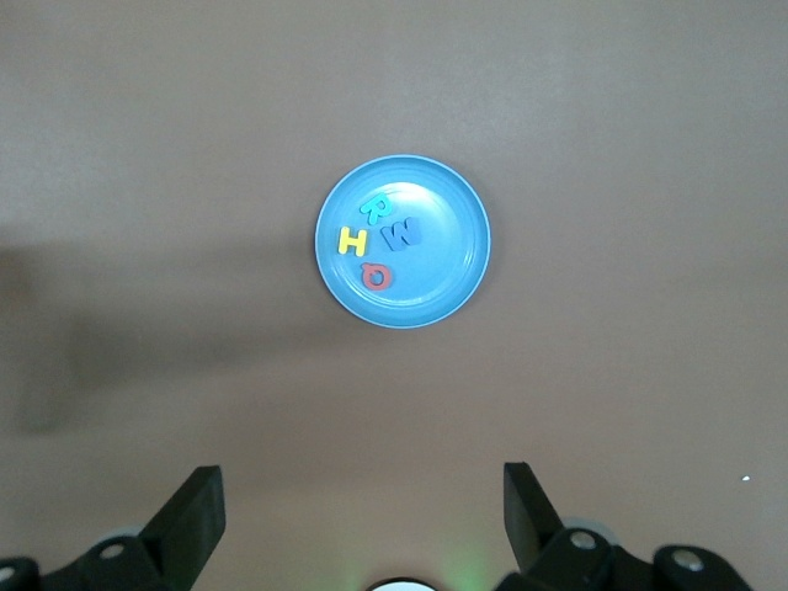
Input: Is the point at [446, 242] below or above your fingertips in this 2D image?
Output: Above.
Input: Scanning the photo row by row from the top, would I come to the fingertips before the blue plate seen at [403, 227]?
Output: No.
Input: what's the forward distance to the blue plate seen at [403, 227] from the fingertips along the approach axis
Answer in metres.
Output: About 0.396 m.
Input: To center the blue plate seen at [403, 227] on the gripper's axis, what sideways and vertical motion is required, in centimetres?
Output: Right: 2.2 cm / up: 9.5 cm.
